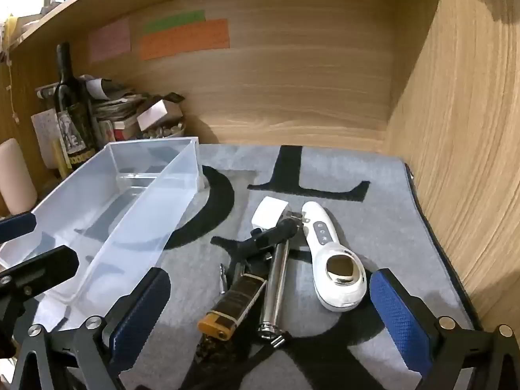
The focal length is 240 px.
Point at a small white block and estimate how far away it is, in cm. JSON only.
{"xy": [269, 215], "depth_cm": 24.9}
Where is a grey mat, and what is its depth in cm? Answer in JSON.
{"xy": [334, 377], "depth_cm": 13.7}
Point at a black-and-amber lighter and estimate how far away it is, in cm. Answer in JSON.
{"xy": [232, 306], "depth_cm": 16.3}
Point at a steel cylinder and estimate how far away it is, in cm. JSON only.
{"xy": [275, 286], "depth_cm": 19.7}
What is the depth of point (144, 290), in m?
0.083
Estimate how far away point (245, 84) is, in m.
0.439
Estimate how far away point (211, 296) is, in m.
0.201
